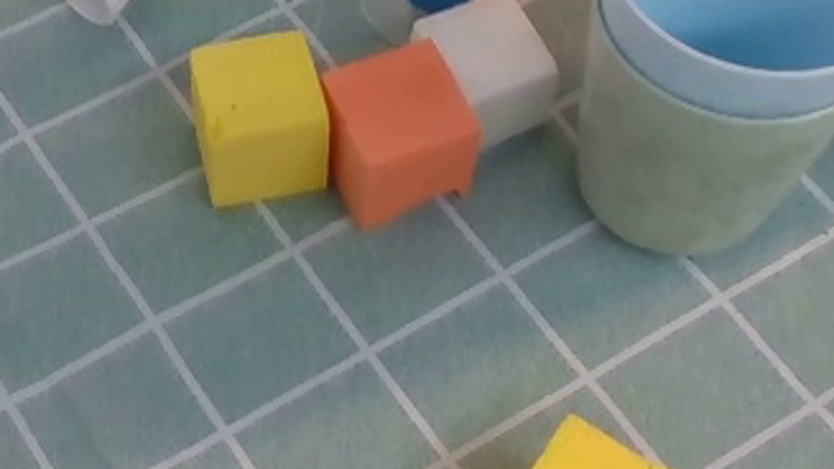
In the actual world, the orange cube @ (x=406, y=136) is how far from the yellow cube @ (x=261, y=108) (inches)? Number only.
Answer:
1.6
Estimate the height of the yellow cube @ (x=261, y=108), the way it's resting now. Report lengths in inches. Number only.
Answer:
1.5
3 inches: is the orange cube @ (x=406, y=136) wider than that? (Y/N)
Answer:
N
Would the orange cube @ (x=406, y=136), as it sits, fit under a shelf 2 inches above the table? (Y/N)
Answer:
Y
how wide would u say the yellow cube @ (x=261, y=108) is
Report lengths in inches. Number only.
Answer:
1.4
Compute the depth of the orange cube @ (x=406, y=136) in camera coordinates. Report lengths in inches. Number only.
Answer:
17.1
